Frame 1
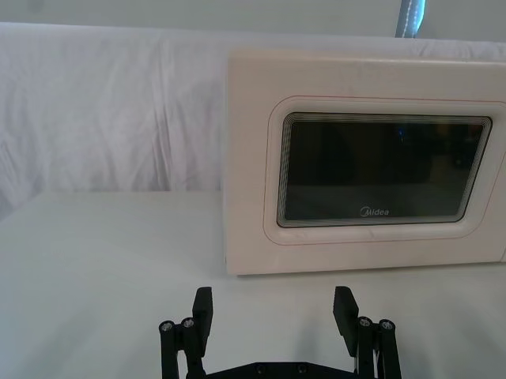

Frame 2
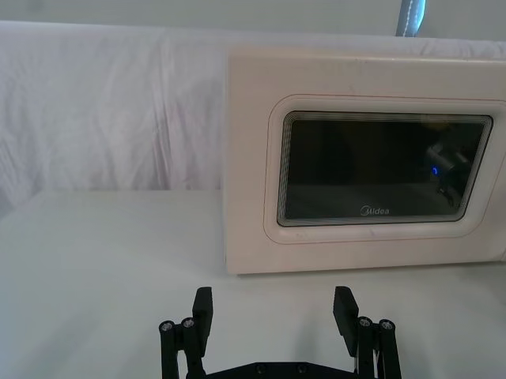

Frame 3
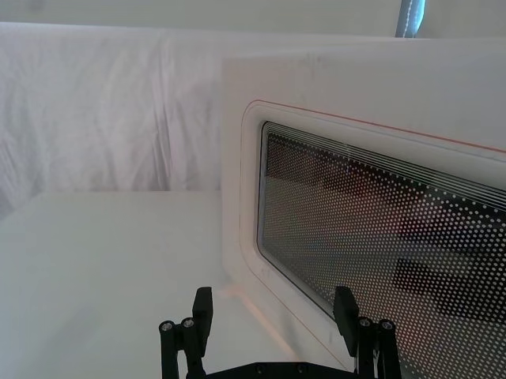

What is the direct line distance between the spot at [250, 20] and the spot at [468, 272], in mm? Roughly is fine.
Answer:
837
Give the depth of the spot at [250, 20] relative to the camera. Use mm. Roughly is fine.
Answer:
819
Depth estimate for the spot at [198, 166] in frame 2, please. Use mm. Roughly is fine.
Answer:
673
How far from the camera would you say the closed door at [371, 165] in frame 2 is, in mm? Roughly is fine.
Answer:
328
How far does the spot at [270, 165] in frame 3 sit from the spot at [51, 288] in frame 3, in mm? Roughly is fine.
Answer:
288
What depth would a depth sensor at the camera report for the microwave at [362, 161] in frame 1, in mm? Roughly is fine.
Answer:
325
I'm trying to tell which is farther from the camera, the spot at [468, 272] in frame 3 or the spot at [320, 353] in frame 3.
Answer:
spot at [320, 353] in frame 3
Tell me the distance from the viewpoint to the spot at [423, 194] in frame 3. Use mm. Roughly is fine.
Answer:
157
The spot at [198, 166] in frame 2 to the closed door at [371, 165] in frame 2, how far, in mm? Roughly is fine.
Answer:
424
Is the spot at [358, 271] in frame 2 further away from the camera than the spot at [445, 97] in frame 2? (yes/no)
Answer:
yes
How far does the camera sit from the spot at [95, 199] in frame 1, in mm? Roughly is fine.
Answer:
574
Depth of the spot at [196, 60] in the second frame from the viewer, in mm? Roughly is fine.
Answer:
599
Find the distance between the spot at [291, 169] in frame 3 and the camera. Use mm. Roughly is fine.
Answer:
240
